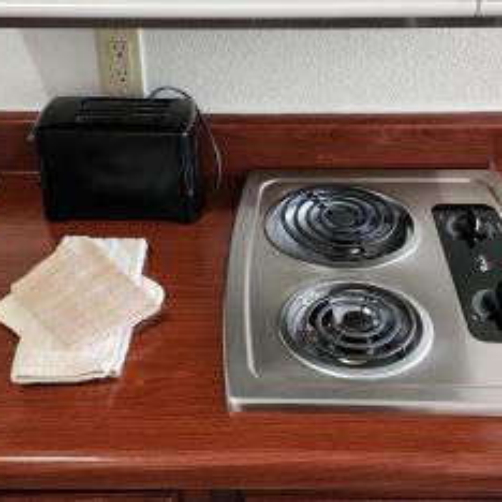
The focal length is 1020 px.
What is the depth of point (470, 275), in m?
1.43
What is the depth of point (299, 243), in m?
1.50
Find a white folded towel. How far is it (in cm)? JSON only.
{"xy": [76, 307], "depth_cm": 134.7}
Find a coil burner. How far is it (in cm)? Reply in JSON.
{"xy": [352, 329], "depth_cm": 131.3}
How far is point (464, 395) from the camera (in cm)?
122.8
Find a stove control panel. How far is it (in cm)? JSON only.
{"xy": [490, 275], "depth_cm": 143.2}
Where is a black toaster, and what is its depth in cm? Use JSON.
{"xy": [119, 159], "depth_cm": 152.1}
